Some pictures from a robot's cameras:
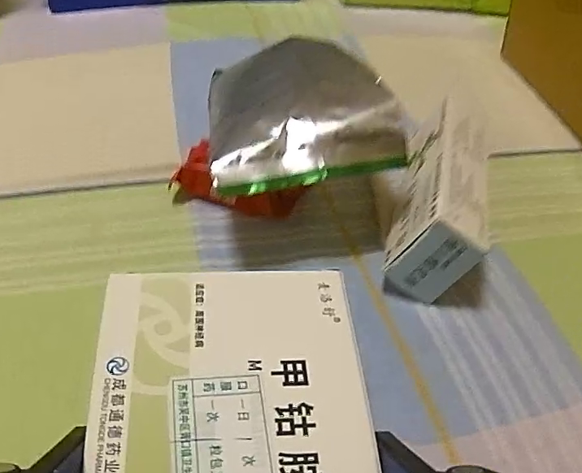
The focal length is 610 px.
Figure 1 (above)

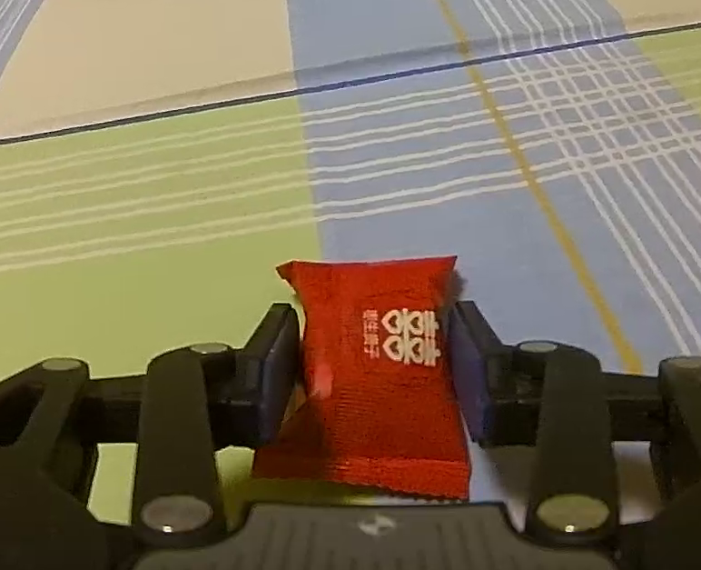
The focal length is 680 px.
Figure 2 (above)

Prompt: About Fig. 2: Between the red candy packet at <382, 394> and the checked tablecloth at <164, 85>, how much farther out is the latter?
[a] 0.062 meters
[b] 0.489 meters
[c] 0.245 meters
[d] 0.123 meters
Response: [d]

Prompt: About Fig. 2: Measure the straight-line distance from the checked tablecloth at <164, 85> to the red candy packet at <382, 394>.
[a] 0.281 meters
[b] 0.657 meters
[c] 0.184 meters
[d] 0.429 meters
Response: [c]

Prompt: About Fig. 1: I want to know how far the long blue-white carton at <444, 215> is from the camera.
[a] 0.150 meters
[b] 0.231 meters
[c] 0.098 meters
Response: [b]

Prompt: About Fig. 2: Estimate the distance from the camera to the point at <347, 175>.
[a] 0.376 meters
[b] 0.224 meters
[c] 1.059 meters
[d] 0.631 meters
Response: [b]

